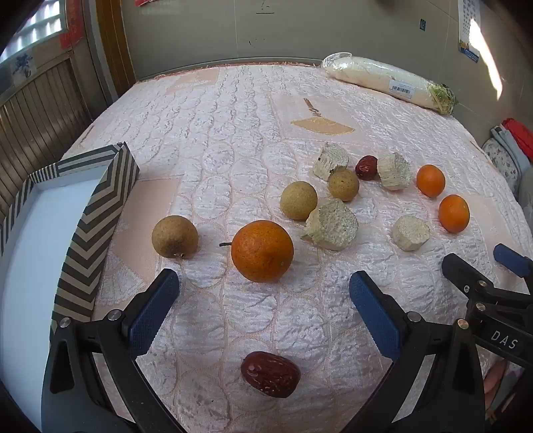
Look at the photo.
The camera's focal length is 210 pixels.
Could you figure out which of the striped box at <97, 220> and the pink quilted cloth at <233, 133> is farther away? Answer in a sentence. Between the striped box at <97, 220> and the pink quilted cloth at <233, 133>, the one lying at greater depth is the pink quilted cloth.
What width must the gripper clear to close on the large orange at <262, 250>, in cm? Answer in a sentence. The true width of the large orange at <262, 250> is 3.0 cm.
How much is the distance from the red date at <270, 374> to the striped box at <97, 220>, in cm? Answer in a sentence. In the real scene, the red date at <270, 374> and the striped box at <97, 220> are separated by 14.1 cm, point to point.
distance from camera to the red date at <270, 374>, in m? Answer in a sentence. Relative to the camera, the red date at <270, 374> sits at a depth of 0.071 m.
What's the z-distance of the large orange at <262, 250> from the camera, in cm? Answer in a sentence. The large orange at <262, 250> appears at a camera distance of 9.3 cm.
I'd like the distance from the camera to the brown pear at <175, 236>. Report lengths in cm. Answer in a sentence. From the lens, the brown pear at <175, 236> is about 10.5 cm away.
